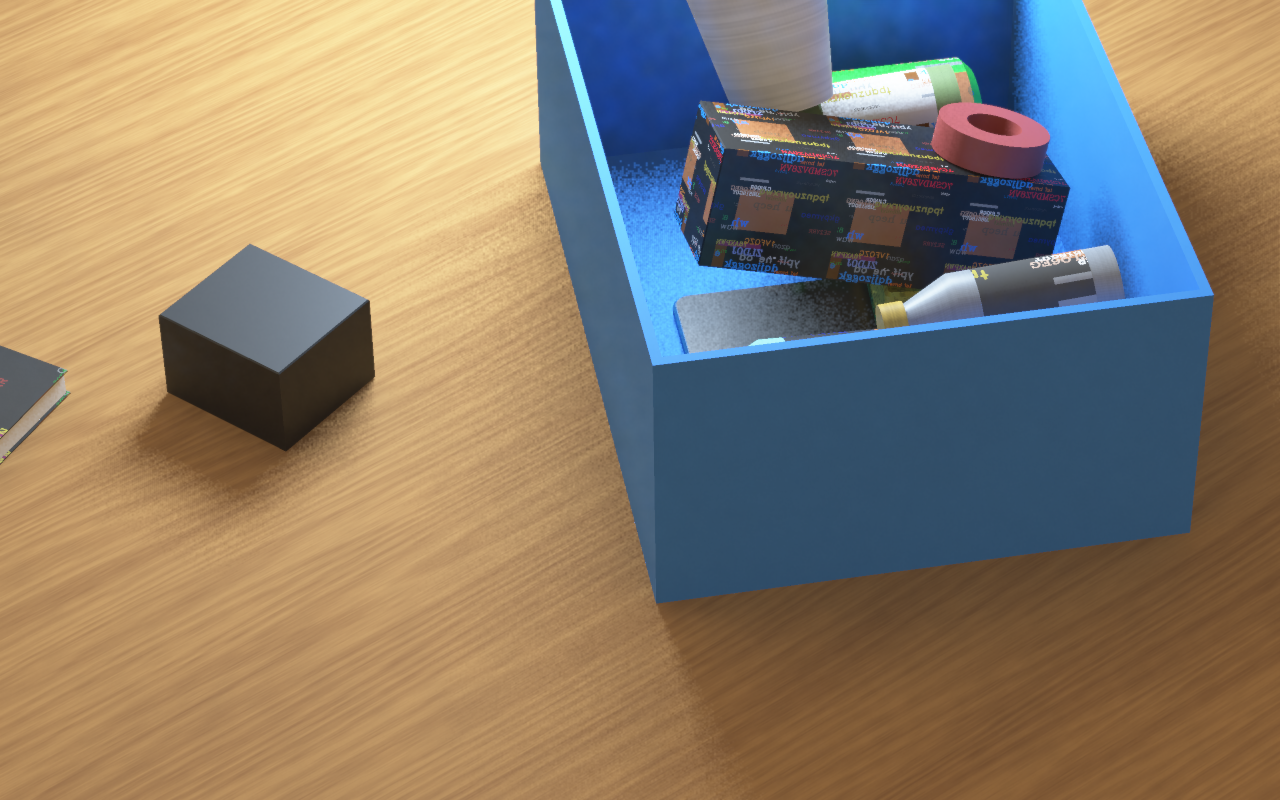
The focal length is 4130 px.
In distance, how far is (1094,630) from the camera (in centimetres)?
222.7

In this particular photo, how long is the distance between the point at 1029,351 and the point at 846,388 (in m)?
0.099

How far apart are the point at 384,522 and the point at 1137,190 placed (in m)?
0.456

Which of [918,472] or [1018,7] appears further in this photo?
[1018,7]

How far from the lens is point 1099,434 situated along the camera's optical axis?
2.224 meters

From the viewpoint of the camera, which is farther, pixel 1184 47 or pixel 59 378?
pixel 1184 47

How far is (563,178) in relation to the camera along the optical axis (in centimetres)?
243.2

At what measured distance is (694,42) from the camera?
2500 millimetres

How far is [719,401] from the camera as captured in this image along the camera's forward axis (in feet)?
7.089

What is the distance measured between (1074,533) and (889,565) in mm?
104

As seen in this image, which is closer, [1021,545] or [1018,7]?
[1021,545]

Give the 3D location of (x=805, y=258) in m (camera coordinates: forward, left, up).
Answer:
(2.318, -0.093, 0.079)

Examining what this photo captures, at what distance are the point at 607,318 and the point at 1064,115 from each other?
319 millimetres

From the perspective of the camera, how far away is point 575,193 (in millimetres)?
2381

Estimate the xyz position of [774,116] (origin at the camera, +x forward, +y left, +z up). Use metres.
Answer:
(2.336, -0.076, 0.160)

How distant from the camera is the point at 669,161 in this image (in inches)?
100.01

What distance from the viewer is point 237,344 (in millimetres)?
2326
